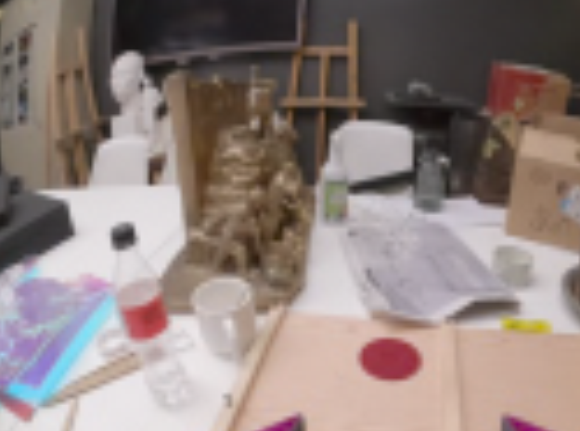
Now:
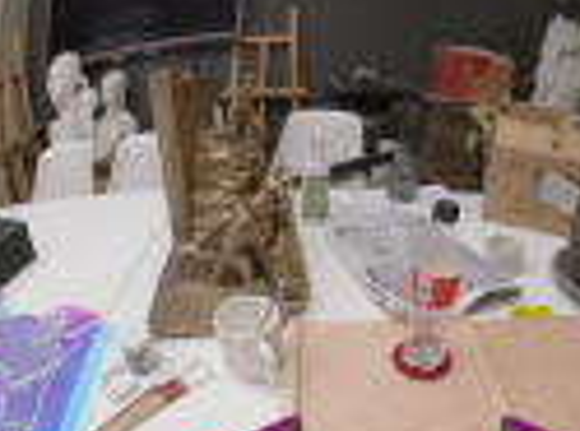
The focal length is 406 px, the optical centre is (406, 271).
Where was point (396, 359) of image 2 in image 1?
[364, 354]
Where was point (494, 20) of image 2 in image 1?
[553, 39]
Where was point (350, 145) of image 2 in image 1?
[400, 158]
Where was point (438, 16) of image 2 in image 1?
[496, 33]
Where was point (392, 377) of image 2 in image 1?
[353, 371]
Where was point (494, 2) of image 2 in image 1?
[552, 21]
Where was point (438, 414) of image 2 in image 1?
[386, 413]
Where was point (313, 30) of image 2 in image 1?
[372, 43]
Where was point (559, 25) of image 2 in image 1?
out of view
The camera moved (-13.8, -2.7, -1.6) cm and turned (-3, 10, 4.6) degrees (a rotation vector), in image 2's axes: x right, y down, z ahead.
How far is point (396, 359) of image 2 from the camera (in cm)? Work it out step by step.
In image 1: (364, 354)
Lens distortion: small
With the camera's turn undone = (364, 354) rotated by (3, -10, -4.6) degrees = (297, 340)
Shift in x = 297 - 396 = -99 px
Pixels from centre = 297 - 406 = -109 px
Depth = (focal length * move right - pixels from centre * move ahead) / shift = (406 * (-13.8) - (-109) * (-1.6)) / (-99) = (-5602.8 - 174.4) / (-99) = -5777.2 / (-99) = 58.4 cm
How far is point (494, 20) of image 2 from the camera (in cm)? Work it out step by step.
In image 1: (553, 39)
Lens distortion: too large to triangulate
Estimated depth: about 224.7 cm
